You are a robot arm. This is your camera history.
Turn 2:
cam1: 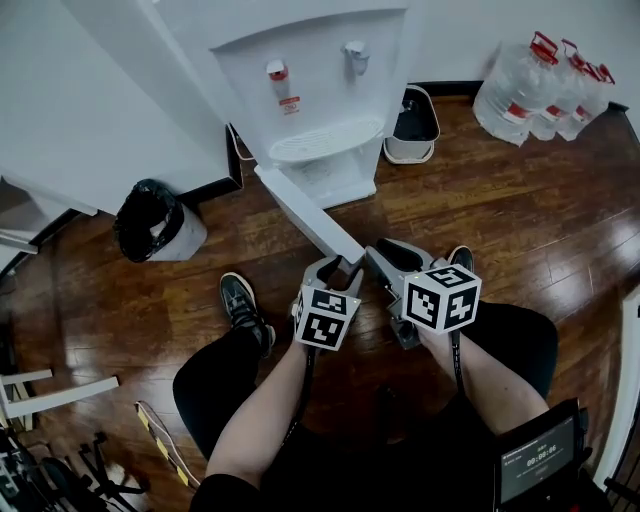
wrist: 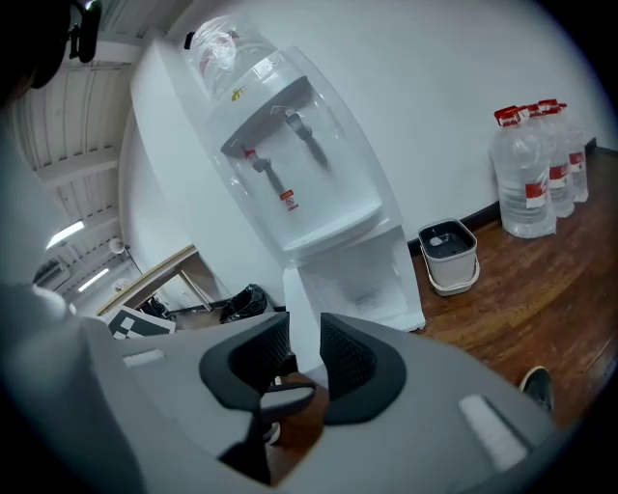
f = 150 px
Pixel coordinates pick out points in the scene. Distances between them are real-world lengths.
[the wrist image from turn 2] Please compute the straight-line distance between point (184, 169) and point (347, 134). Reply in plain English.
Roughly 77.0 cm.
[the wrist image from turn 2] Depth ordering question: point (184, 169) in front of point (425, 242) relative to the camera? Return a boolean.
False
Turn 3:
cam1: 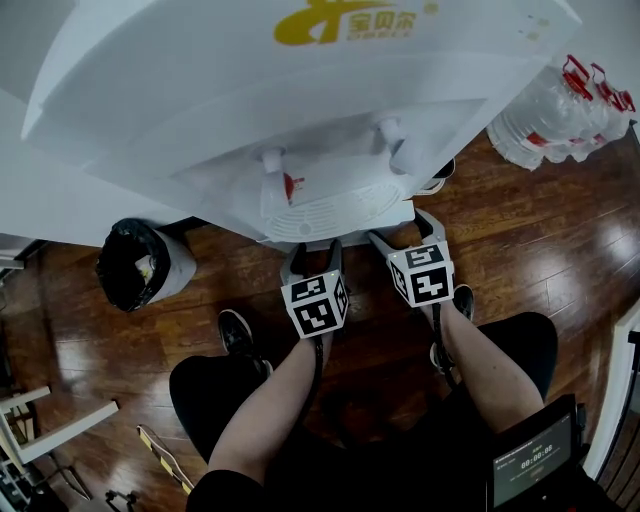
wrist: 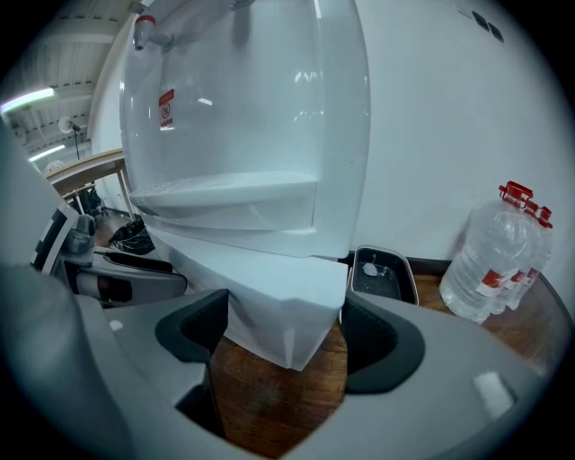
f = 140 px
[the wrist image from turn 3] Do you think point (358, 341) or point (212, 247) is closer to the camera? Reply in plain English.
The nearer one is point (358, 341).
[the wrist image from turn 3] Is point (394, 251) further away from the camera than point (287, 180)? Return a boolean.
True
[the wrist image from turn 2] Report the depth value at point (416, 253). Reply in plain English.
Approximately 57.4 cm.
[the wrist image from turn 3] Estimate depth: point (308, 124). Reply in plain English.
6.7 cm from the camera.
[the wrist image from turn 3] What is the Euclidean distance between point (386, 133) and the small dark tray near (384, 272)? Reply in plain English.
Around 40.1 cm, point to point.
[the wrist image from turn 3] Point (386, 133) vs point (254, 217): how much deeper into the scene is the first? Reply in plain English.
The gap is 19.8 cm.
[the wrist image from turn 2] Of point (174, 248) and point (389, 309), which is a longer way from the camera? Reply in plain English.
Point (174, 248) is farther.
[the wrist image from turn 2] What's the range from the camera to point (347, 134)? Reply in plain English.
21.2 cm from the camera.
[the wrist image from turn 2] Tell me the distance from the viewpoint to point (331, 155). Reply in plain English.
Depth: 25.3 cm.
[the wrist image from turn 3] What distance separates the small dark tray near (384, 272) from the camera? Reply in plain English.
Maybe 33.9 cm.
